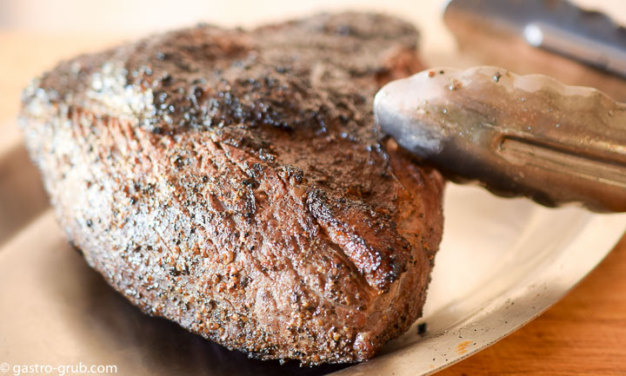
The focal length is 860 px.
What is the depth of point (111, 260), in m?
0.301
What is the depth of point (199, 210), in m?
0.281
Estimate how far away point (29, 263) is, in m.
0.349
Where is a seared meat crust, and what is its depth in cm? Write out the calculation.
Position in the image: (246, 183)
Edge pixels: (27, 89), (430, 260)
Size in the image = sqrt((430 - 27)^2 + (260 - 89)^2) = 438 px
Real size ≈ 15.0 cm
Depth = focal length * real size / size in the image = 860 * 15.0 / 438 = 29.5 cm
